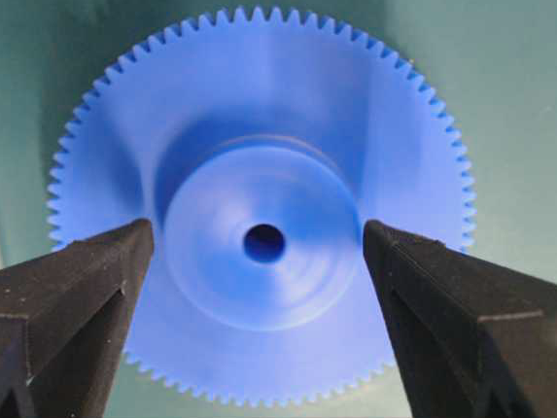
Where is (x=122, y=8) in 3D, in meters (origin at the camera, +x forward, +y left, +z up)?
(0.179, 0.045, 0.058)

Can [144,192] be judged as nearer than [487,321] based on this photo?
No

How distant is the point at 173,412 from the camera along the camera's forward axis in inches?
8.68

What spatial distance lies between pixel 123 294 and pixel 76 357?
0.059 ft

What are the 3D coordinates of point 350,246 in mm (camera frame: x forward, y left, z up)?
(169, -20, -10)

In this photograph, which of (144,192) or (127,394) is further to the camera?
(127,394)

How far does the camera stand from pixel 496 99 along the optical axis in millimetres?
195

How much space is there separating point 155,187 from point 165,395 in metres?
0.087

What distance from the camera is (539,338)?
3.62 inches

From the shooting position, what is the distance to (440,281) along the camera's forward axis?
114mm

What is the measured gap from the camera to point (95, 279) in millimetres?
119

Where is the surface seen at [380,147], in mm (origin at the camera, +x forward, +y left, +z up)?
(172, -28, 17)

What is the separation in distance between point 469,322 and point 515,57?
118mm

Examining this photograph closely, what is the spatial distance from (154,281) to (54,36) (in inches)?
3.05

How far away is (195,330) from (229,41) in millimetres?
84

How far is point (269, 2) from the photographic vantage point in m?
0.180

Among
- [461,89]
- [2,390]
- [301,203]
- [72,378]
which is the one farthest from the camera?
[461,89]

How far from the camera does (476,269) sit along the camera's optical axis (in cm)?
11.9

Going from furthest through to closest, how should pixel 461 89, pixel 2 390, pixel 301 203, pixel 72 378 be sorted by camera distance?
1. pixel 461 89
2. pixel 301 203
3. pixel 72 378
4. pixel 2 390

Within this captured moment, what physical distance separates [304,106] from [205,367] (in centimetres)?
8.4

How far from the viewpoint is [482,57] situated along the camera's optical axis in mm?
190

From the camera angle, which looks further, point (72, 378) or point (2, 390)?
point (72, 378)

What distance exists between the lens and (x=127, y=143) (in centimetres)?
16.7
